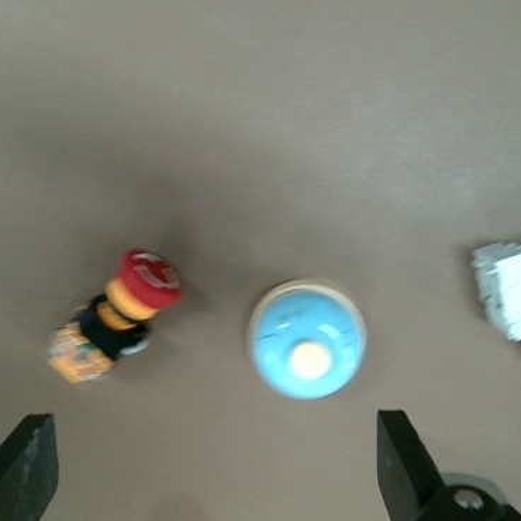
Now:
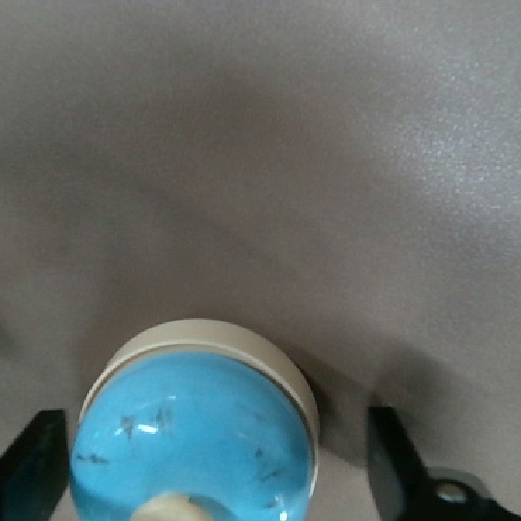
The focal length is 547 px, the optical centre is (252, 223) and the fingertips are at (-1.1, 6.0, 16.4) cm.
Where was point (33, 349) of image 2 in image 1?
[220, 306]
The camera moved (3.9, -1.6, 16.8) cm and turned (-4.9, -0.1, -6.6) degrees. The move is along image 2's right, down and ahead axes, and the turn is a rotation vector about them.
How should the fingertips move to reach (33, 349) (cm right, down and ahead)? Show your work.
Match in image 1: (220, 306)
Lens distortion: small
Corrected for the turn = (220, 306) rotated by (4.9, 0.1, 6.6) degrees = (215, 255)
Disparity in x = 215 - 33 = 182 px
Pixels from centre = 215 - 252 = -37 px
Depth = (focal length · move right - pixels from centre · move ahead) / disparity = (547 · 3.9 - (-37) · 16.8) / 182 = (2133.3 - (-621.6)) / 182 = 2754.9 / 182 = 15.1 cm
Right of the camera = (x - centre x) · depth / focal length = (33 - 252) · 15.1 / 547 = -6.0 cm
Down from the camera = (y - centre y) · depth / focal length = (349 - 223) · 15.1 / 547 = 3.5 cm
Offset = (right, down, depth) - fingertips = (-6.0, 3.5, 15.1) - (-1.1, 6.0, 16.4) = (-4.9, -2.5, -1.3) cm
Would the fingertips close on that exact spot? no
